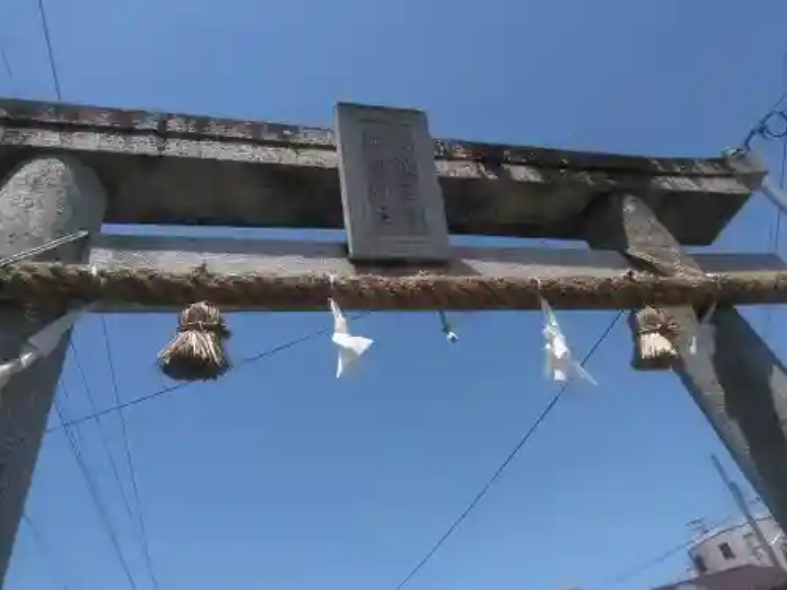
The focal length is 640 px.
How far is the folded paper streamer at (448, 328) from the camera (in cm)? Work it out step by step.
Opposite edges: (438, 311), (455, 342)
Real size ≈ 18.4 cm
Size in pixels = sqrt((455 - 438)^2 + (342 - 311)^2) = 35 px
Distance from the camera = focal length * real size / size in pixels = 640 * 18.4 / 35 = 336.5 cm
